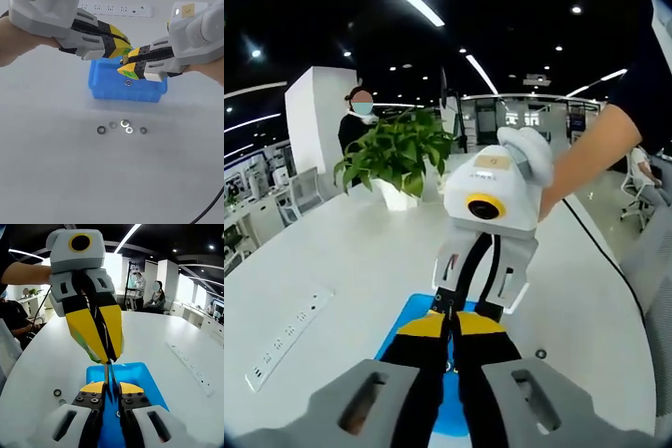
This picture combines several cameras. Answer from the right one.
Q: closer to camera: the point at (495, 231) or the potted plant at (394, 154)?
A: the point at (495, 231)
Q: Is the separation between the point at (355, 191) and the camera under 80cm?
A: no
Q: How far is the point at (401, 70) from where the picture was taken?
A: around 324.0cm
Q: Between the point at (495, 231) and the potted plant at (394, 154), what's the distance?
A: around 44.9cm
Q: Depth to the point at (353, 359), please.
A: around 20.8cm
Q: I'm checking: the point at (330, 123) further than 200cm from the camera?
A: yes
